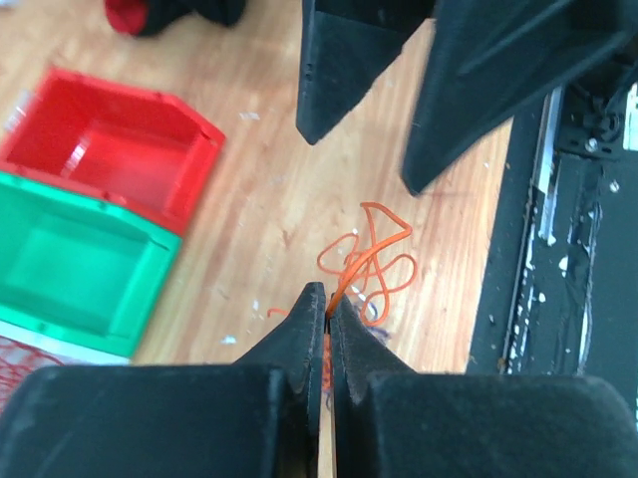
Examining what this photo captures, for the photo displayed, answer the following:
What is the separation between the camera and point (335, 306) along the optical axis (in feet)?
0.402

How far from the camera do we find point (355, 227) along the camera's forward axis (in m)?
0.451

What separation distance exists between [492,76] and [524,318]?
0.349 m

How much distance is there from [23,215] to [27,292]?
79mm

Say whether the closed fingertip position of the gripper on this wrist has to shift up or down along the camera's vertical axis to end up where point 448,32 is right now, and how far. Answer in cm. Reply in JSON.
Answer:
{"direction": "up", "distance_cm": 7.4}

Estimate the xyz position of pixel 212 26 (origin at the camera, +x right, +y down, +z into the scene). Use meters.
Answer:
(-0.133, -0.268, 0.545)

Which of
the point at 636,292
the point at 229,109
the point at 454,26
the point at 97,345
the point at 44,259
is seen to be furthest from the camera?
the point at 229,109

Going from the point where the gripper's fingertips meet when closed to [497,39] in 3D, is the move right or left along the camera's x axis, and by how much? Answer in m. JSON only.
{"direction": "right", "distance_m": 0.048}

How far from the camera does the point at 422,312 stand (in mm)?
420

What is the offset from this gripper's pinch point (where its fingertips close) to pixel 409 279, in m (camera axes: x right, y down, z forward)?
(0.088, 0.021, 0.281)

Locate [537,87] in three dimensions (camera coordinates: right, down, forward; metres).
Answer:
(0.067, -0.047, 0.130)

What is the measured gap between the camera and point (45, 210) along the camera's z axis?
451mm

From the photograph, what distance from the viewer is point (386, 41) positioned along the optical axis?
177 millimetres

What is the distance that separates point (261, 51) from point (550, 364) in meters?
0.473

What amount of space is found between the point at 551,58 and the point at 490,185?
0.349m

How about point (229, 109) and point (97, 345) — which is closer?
point (97, 345)

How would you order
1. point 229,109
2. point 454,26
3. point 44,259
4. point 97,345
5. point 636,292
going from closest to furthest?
point 454,26
point 97,345
point 636,292
point 44,259
point 229,109

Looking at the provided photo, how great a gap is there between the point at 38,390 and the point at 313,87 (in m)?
0.151

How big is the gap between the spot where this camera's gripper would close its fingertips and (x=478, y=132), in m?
0.072

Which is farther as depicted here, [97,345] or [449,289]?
[449,289]

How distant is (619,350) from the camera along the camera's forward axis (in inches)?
15.61

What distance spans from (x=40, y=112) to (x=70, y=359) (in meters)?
0.245

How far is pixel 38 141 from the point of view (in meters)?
0.439

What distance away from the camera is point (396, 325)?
1.370 feet

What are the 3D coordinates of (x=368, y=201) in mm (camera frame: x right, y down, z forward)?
(53, -40, 460)

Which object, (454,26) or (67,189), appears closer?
(454,26)

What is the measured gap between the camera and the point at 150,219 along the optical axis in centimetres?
40.3
